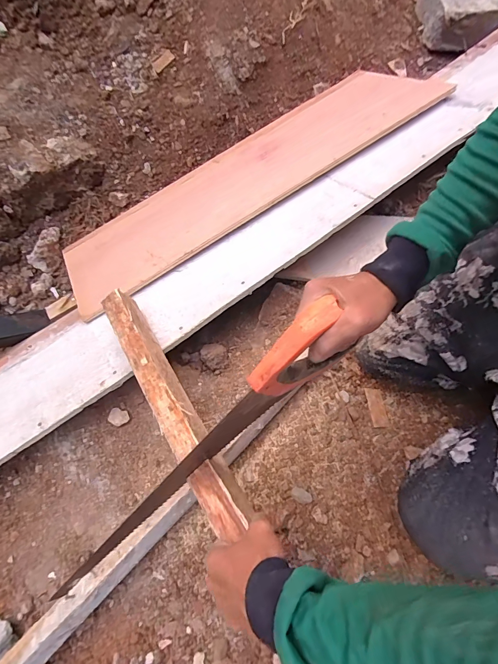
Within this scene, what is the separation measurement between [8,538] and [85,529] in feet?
0.456

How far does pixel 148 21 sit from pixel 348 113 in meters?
0.570

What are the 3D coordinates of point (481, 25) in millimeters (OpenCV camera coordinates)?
(621, -819, 956)

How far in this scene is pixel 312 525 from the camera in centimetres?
54.4

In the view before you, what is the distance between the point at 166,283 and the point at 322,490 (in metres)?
0.471

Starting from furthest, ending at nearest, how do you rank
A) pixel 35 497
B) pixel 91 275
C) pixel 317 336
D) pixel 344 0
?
pixel 344 0, pixel 91 275, pixel 35 497, pixel 317 336

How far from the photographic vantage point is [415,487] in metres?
0.458

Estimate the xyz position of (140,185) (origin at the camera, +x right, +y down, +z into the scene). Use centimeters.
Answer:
(-28.1, -37.7, 92.4)

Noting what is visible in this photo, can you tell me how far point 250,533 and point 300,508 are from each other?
20.4 centimetres

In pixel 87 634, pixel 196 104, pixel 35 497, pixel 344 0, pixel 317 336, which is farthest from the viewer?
pixel 344 0

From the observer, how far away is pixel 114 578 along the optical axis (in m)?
0.520

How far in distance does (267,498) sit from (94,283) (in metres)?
0.521

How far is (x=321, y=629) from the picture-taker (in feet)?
0.888

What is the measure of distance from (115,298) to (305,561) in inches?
20.17

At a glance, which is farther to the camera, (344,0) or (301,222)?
(344,0)

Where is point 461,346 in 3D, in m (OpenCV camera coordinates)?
(0.296, 0.020, 0.499)

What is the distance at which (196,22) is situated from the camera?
92.5 cm

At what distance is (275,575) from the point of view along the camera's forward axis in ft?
1.055

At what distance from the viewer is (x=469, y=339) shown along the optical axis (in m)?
0.491

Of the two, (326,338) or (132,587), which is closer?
(326,338)

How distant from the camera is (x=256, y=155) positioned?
2.862 ft

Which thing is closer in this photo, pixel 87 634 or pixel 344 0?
pixel 87 634

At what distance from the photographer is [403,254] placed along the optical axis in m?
0.350
